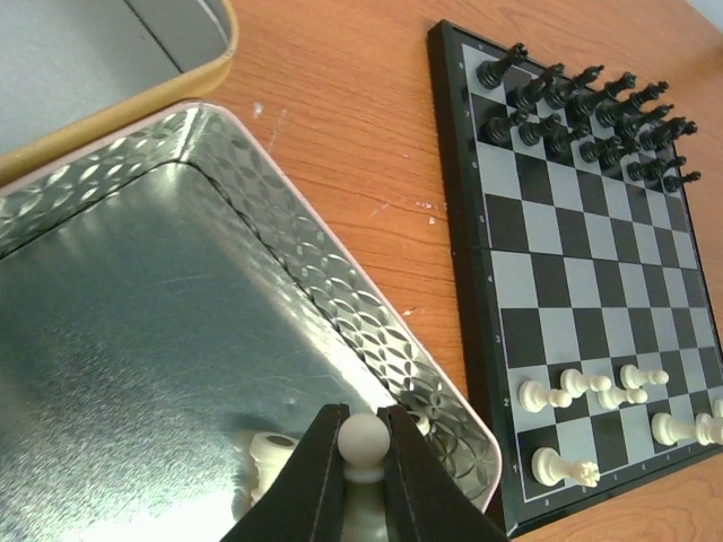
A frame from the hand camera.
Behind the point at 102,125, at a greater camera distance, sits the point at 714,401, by 22.5 centimeters.
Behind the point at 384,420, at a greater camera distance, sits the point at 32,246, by 5.3 centimeters.
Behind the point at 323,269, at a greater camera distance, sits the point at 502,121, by 8.8 centimeters.
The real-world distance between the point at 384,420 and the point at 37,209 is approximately 11.2 centimeters.
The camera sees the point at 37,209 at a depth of 12.3 centimeters.
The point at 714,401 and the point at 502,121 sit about 28.0 centimeters from each other.
